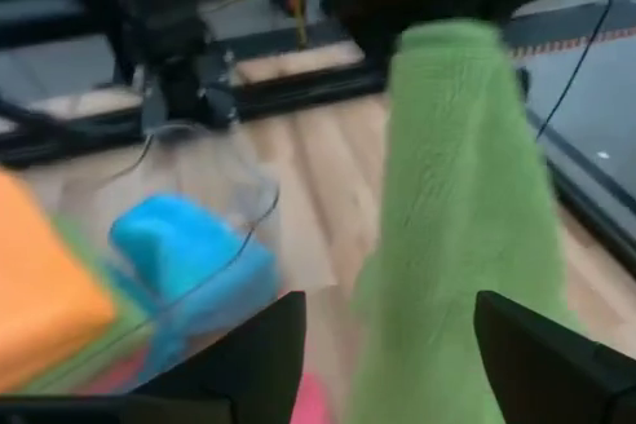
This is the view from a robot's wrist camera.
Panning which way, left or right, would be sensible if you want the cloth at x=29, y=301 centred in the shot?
left
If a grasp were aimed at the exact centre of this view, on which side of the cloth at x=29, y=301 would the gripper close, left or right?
right
